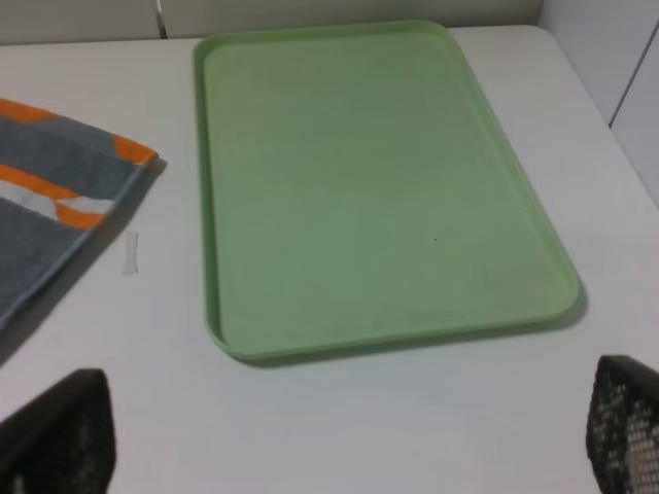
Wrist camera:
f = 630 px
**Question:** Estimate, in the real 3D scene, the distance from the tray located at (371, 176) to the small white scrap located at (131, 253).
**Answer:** roughly 0.193 metres

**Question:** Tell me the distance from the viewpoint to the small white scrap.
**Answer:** roughly 0.455 metres

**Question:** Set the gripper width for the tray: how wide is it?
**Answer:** roughly 0.253 metres

